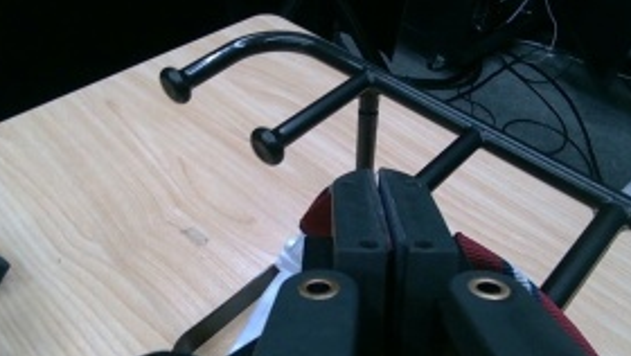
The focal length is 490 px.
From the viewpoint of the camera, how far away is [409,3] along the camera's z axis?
1514 millimetres

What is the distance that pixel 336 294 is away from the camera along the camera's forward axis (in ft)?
0.231

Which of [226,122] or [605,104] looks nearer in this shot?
[226,122]

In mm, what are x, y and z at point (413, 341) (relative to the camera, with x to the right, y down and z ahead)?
(16, 27, 79)

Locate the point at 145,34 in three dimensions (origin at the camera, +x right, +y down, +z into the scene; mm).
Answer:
(-371, -313, 1094)

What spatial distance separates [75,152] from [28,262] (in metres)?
0.115

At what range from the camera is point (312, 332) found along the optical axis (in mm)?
62

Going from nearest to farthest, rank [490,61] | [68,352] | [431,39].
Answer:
1. [68,352]
2. [431,39]
3. [490,61]

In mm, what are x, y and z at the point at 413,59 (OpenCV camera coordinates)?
(326, -392, 1625)

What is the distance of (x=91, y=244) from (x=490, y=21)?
164.0 centimetres

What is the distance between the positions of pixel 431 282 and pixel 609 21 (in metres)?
1.608

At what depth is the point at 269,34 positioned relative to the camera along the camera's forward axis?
0.191 metres

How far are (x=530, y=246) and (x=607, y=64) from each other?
4.222ft

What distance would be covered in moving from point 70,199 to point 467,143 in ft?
1.112

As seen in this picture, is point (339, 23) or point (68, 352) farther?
point (339, 23)

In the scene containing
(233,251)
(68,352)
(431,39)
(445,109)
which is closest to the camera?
(445,109)

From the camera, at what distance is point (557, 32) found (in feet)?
5.599

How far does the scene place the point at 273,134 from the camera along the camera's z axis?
149mm

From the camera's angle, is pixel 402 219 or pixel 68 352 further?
pixel 68 352

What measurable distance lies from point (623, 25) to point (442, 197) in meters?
1.257

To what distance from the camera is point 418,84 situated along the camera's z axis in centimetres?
159.9

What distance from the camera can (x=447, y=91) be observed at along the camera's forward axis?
160.7cm

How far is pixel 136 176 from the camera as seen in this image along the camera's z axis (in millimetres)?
407
